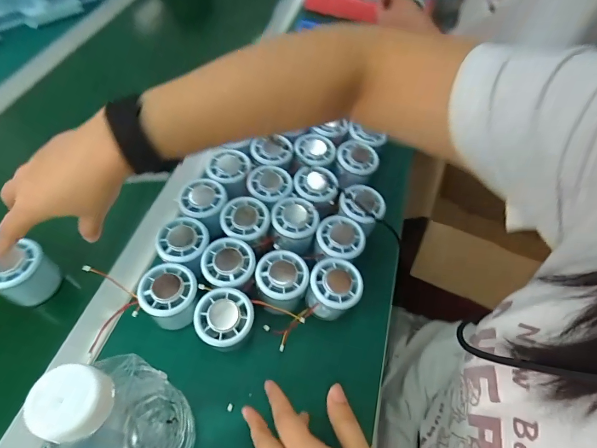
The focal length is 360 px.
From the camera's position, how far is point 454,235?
0.61m

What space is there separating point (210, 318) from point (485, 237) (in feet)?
1.54

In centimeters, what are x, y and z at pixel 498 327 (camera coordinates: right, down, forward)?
(15.6, 8.1, 28.1)

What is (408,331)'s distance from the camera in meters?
0.58

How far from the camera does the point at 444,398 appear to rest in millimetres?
380

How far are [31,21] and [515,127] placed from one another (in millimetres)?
852

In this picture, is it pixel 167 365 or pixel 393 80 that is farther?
pixel 167 365

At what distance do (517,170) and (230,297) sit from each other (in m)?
0.27

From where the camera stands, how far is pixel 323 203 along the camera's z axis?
1.468ft

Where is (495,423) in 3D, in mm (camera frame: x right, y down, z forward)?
(140, 142, 256)

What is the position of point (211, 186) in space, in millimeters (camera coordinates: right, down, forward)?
(-107, -46, 438)

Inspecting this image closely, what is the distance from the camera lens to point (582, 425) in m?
0.20

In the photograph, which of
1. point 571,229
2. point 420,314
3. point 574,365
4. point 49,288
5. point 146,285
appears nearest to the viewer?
point 574,365

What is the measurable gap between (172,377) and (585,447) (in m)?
0.33

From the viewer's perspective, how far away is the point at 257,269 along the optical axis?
0.39m

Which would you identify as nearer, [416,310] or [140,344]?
[140,344]

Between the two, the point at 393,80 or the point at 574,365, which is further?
the point at 393,80

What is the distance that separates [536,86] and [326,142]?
0.30m

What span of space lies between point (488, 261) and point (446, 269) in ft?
0.23

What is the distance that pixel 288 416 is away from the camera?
293 millimetres

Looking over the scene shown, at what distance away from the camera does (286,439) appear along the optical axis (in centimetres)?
27.6

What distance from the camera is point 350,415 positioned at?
0.29 meters

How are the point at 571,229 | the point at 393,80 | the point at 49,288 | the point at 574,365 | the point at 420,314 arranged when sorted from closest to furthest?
the point at 574,365, the point at 571,229, the point at 393,80, the point at 49,288, the point at 420,314
